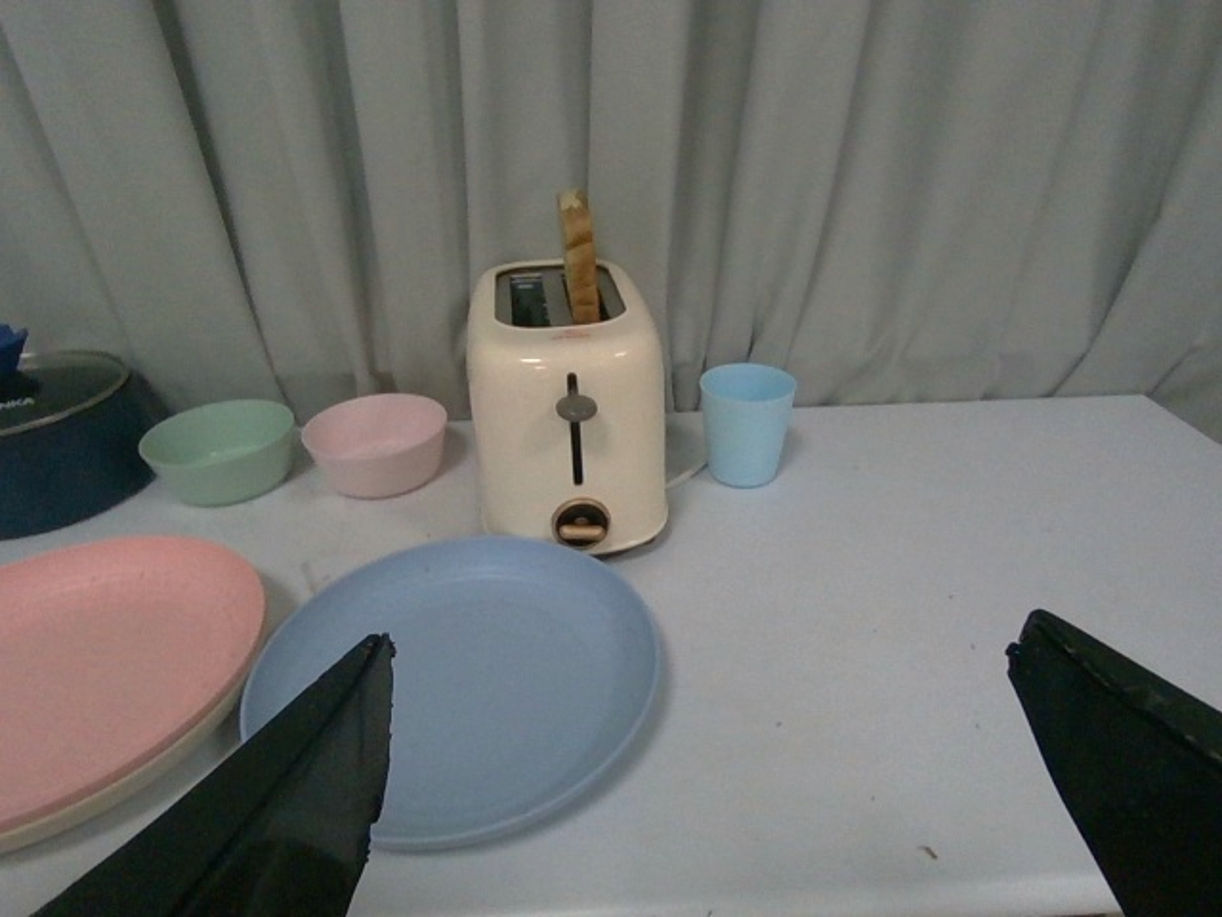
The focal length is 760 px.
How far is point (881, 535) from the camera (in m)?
0.576
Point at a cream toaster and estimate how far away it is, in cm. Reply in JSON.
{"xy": [566, 392], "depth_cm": 47.2}
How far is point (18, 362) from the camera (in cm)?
61.1
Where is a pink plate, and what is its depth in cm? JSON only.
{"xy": [128, 635], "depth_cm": 48.2}
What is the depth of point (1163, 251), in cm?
66.5
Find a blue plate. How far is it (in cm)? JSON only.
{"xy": [527, 650], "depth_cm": 46.9}
